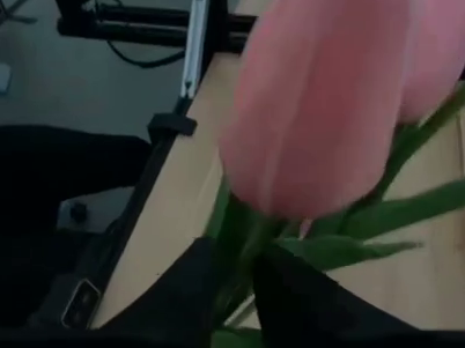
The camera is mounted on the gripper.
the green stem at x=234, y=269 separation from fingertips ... 0.006 metres.
